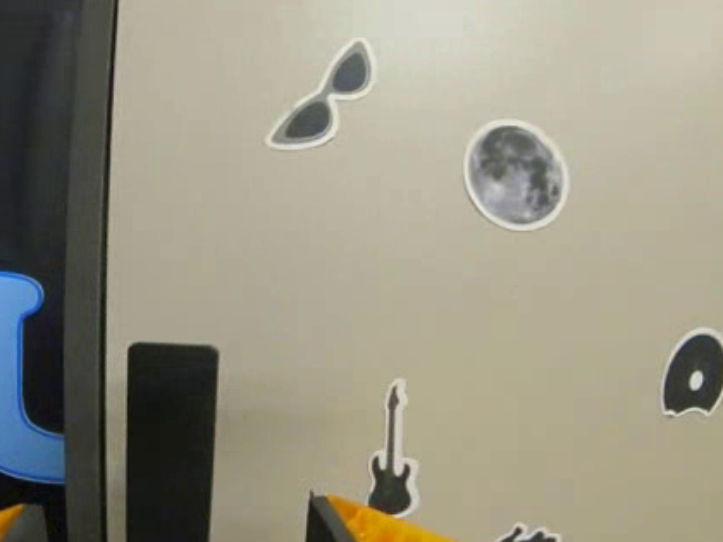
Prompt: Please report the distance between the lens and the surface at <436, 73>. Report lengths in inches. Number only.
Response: 8.3

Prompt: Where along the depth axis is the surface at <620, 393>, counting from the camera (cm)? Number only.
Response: 21.1

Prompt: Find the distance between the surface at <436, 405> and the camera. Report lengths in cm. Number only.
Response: 20.2

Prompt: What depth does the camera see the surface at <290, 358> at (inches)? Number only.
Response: 7.7

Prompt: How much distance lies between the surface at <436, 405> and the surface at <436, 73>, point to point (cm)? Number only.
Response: 14.3

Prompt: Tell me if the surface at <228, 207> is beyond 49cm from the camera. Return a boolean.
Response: false

